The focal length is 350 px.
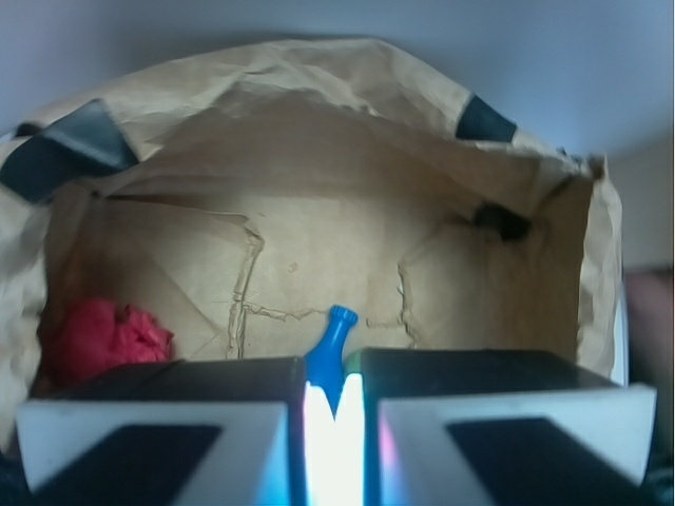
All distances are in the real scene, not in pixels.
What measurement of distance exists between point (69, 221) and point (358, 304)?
0.165m

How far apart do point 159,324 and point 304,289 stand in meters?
0.087

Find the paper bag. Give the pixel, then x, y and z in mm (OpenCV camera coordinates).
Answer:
[317,95], at (-1, -64, 135)

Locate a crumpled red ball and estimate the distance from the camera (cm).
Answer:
(100, 337), 15.5 cm

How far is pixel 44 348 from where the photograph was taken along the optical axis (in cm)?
14.9

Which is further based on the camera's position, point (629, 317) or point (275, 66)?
point (629, 317)

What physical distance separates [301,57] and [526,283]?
6.42 inches

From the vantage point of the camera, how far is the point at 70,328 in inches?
5.87

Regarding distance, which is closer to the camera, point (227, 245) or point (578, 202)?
point (578, 202)

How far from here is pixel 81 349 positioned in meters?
0.149

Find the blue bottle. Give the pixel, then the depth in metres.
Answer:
(334, 339), 0.210 metres

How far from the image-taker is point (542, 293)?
0.172m

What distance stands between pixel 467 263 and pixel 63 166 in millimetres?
215

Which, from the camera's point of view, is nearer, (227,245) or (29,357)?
(29,357)

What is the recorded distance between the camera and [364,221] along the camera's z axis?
0.222 meters

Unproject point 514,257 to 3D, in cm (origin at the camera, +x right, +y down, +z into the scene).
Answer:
(11.4, 0.0, 20.2)

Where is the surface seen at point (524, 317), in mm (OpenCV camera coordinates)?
(115, 34, 191)

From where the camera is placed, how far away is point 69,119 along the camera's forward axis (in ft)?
0.323

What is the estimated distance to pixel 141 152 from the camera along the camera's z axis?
0.379 feet

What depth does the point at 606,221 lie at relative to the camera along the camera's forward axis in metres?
0.128
